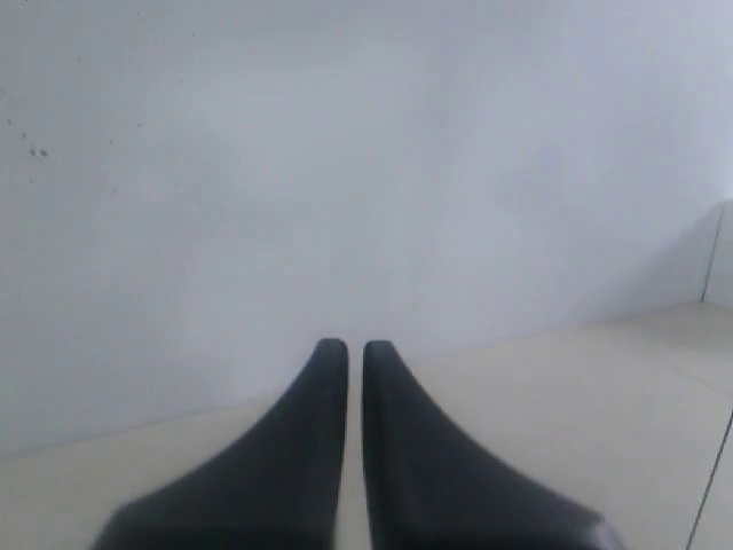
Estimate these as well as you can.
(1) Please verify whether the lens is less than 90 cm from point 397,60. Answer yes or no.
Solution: yes
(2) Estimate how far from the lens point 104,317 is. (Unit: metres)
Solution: Close to 0.593 m.
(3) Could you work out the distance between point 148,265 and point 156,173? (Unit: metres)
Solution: Around 0.099 m, point to point.
